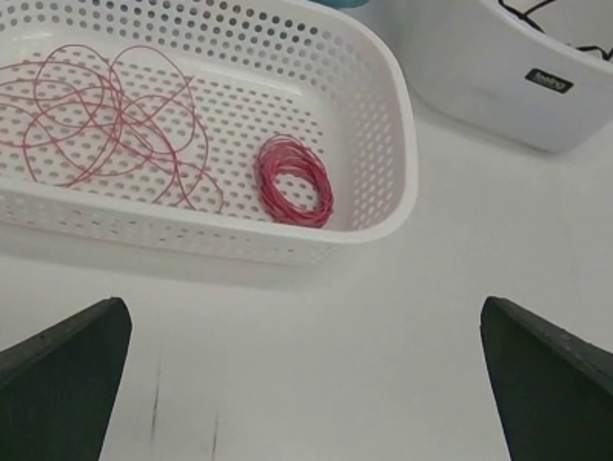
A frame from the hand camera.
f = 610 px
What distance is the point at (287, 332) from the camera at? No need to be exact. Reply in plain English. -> 45cm from the camera.
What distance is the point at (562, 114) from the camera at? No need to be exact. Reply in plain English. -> 60cm from the camera.
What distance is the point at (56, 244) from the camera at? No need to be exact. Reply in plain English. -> 43cm from the camera.
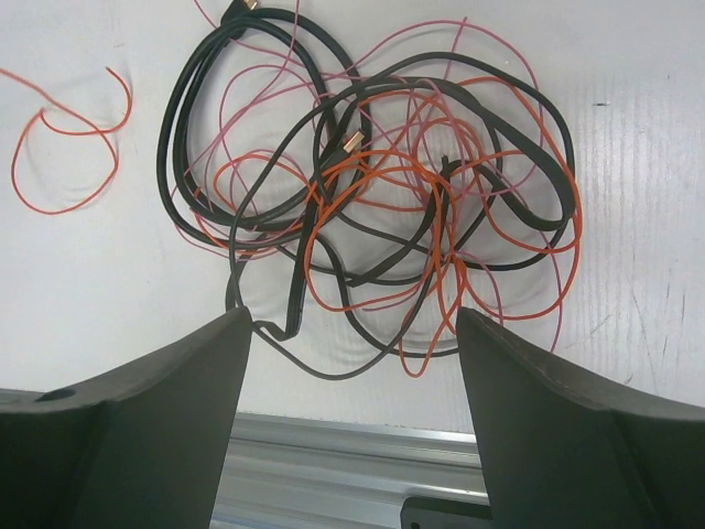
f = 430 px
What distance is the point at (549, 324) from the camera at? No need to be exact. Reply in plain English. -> 23cm from the camera.
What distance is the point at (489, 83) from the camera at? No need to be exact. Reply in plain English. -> 21cm from the camera.
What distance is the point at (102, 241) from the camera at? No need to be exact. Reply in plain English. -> 33cm from the camera.
